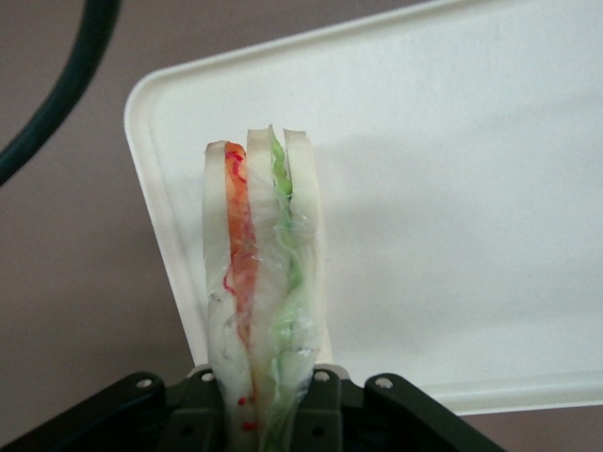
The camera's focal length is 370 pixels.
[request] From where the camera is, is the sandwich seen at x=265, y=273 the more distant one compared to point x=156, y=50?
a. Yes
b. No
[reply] b
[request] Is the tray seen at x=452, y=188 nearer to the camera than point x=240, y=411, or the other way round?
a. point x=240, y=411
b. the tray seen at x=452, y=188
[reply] a
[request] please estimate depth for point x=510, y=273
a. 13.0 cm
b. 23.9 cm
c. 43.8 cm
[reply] b
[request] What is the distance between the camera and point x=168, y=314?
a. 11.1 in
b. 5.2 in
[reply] a
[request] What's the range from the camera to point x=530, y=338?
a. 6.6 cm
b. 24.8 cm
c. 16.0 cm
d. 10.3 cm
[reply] b
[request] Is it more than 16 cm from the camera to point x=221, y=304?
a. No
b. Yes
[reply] a
